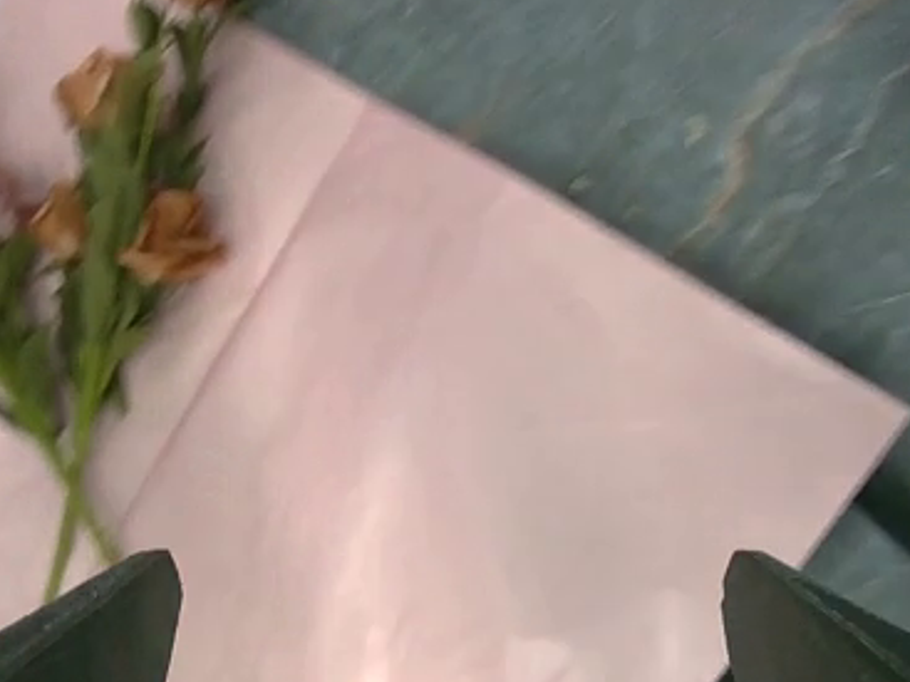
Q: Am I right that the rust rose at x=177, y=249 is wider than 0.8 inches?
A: yes
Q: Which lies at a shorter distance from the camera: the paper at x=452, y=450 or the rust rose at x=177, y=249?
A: the paper
